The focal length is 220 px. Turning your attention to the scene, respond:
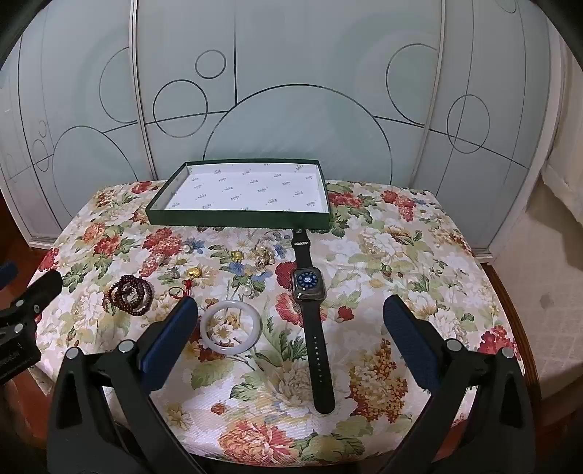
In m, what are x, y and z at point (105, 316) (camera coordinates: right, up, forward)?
(-0.255, -0.112, 0.215)

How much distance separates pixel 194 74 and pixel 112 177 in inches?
16.11

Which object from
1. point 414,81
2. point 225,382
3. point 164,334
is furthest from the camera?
point 414,81

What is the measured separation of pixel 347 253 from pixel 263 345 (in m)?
0.18

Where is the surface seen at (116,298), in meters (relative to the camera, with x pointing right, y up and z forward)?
(-0.246, -0.089, 0.236)

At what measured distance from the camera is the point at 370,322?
24.3cm

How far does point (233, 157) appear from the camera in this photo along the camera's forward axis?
0.51 m

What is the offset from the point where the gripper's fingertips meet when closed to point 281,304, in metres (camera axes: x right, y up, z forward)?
(-0.012, -0.046, 0.132)

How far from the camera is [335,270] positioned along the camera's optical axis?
0.30 m

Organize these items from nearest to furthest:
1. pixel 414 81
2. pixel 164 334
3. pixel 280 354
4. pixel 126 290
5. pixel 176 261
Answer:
pixel 164 334
pixel 280 354
pixel 126 290
pixel 176 261
pixel 414 81

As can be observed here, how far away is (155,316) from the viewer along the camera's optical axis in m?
0.23

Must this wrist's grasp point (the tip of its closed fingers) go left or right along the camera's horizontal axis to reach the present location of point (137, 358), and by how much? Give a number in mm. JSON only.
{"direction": "left", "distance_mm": 54}

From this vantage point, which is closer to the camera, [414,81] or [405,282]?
[405,282]

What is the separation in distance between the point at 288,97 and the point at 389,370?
50.3cm

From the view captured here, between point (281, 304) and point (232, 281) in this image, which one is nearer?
point (281, 304)

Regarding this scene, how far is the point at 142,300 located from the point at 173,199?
24.7 centimetres

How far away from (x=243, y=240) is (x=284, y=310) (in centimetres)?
13.6

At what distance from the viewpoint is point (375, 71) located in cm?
36.3

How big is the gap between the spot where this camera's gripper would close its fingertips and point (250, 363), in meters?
0.13

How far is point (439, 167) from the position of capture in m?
0.54

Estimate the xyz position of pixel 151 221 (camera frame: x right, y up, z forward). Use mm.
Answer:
(-256, 25, 353)

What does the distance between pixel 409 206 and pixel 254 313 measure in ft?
1.28

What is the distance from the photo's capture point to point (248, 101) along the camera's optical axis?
417 millimetres

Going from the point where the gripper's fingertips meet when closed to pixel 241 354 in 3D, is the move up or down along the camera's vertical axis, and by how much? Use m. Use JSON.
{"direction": "down", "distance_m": 0.090}

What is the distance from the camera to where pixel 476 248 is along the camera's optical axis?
78.0cm

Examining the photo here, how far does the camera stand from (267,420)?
158 mm

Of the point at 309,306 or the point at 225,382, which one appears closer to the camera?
the point at 225,382
